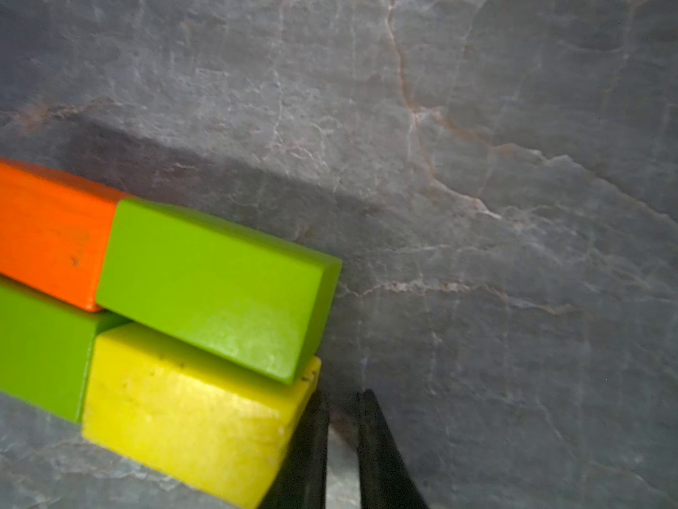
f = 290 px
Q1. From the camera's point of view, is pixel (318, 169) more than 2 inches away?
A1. Yep

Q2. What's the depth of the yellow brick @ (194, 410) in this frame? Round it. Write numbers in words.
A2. Three inches

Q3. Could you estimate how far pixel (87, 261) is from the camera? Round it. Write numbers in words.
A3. Three inches

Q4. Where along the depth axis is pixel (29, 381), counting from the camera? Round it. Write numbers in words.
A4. Three inches

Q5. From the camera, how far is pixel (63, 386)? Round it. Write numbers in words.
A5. Three inches

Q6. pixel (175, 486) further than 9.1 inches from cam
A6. Nope

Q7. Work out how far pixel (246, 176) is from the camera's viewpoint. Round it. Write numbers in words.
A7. Four inches

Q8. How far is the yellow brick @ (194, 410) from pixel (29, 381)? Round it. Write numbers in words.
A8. Two inches

